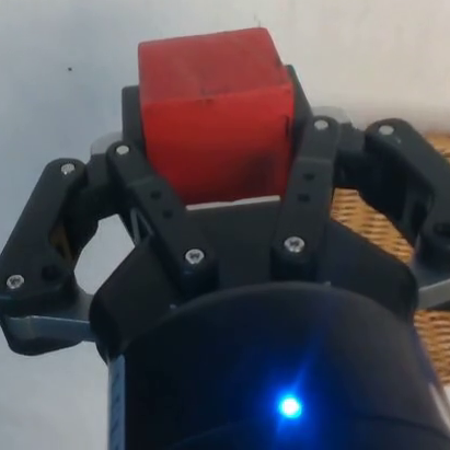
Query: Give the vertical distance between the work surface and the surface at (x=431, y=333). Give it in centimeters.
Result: 3.2 cm
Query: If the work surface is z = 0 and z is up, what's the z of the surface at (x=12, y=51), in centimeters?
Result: 0.0 cm
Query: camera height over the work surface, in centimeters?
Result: 37.0 cm
